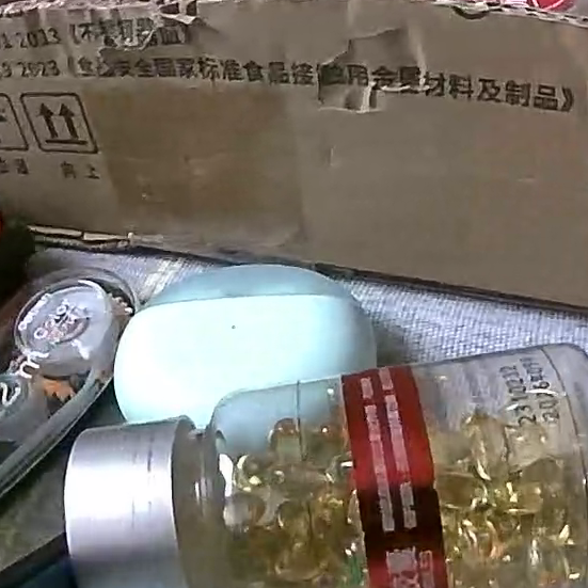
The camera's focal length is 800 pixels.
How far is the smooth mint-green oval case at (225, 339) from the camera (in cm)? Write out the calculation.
Real size ≈ 5.7 cm
Endpoints: (113, 379), (353, 295)
Size in pixels = √((353 - 113)² + (379 - 295)²) = 254 px
Distance from the camera = focal length · real size / size in pixels = 800 · 5.7 / 254 = 18.0 cm
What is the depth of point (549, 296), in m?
0.188
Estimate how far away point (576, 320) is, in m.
0.192
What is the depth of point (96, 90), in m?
0.176
